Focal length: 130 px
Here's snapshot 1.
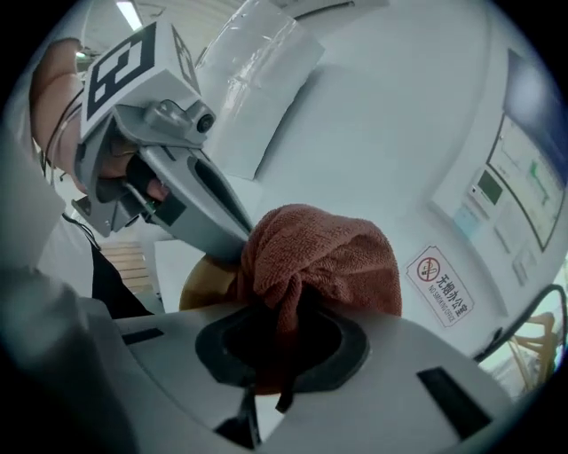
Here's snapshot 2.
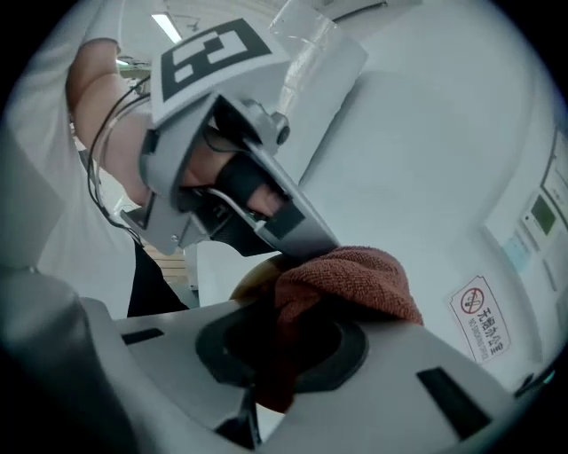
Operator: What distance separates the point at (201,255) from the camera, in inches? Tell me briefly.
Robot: Depth: 17 inches.
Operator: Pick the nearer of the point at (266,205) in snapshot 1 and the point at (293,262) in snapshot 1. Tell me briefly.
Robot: The point at (293,262) in snapshot 1, it seems.
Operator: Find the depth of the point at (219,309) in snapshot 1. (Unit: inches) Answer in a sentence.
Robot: It's roughly 3 inches from the lens.
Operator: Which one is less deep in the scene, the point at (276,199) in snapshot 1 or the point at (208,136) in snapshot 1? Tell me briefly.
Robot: The point at (208,136) in snapshot 1.
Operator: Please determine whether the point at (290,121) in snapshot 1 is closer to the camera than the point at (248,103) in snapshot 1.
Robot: No.
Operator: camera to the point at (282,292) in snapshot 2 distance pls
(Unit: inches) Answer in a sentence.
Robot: That's 3 inches.
